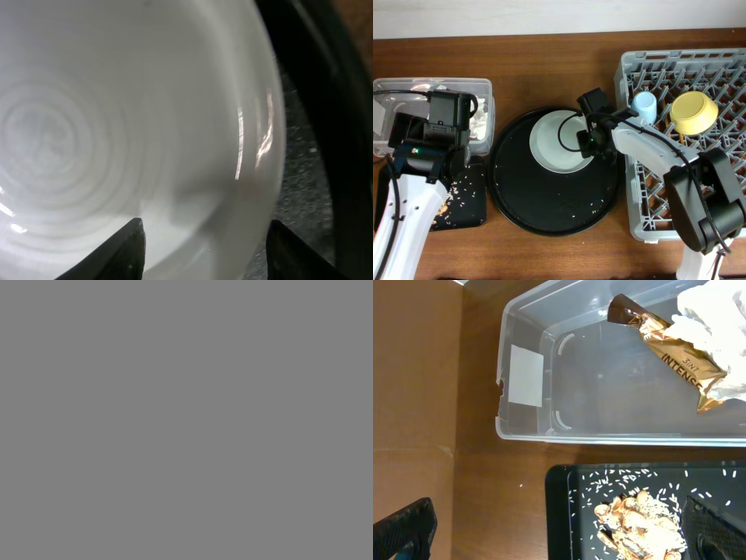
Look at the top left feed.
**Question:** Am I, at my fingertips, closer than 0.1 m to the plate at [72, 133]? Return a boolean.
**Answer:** true

